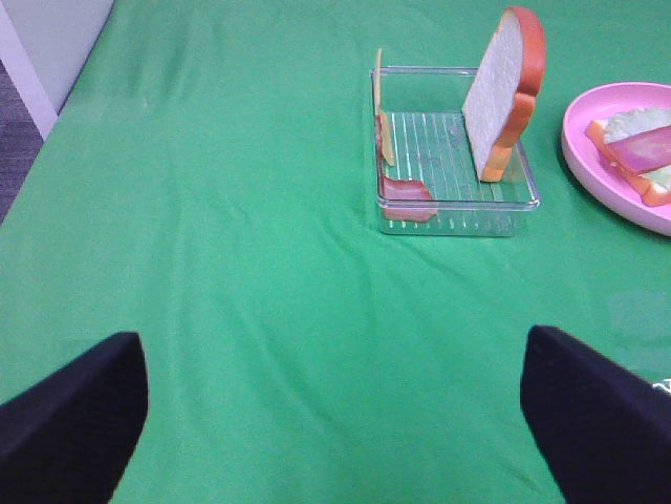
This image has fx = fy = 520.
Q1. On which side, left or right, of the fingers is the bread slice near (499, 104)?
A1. right

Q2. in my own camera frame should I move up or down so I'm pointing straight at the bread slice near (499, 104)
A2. up

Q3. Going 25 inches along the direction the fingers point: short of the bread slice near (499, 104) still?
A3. no

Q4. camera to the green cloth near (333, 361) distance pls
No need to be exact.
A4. 15 inches

